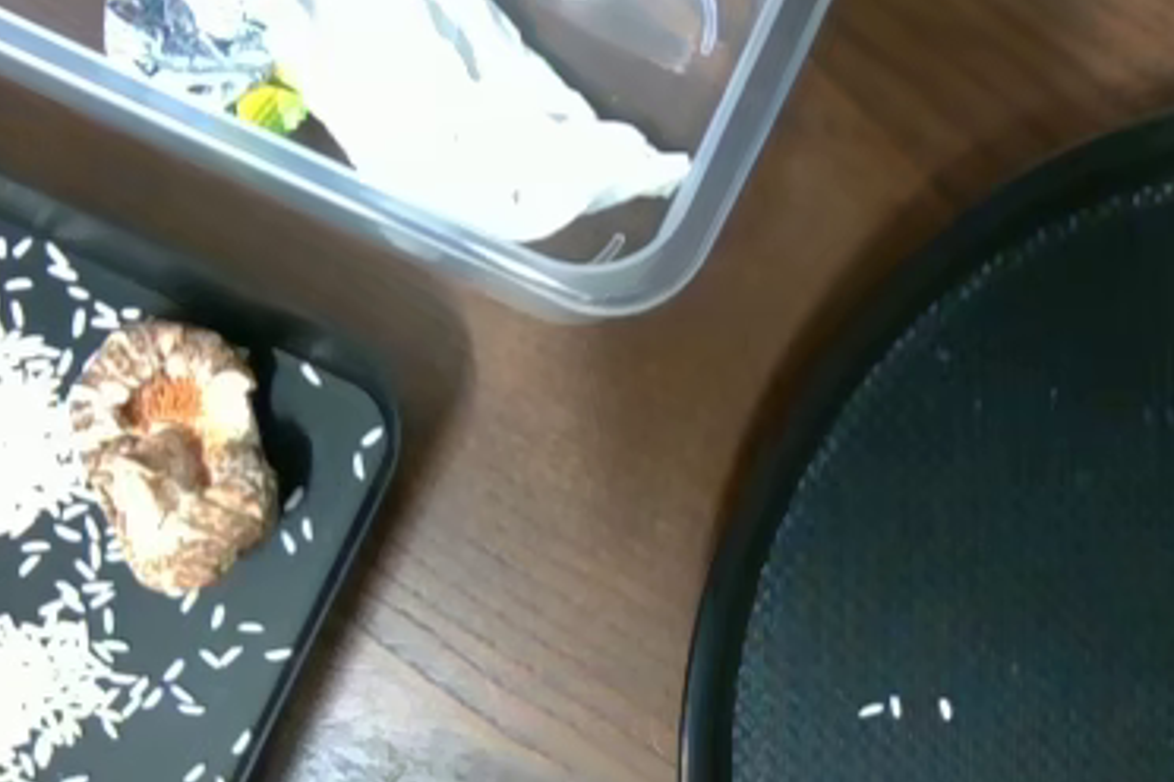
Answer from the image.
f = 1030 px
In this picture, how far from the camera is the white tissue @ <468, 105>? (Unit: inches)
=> Looks like 9.6 inches.
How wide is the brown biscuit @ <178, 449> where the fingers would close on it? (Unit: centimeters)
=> Just about 4.0 centimeters.
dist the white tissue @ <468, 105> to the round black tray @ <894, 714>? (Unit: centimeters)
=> About 19.1 centimeters.
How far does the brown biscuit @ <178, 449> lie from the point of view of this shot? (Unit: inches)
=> Roughly 9.6 inches from the viewpoint.
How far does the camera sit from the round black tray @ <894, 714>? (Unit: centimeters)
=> Estimated at 27.9 centimeters.
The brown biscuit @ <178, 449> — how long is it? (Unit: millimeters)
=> Somewhere around 66 millimeters.
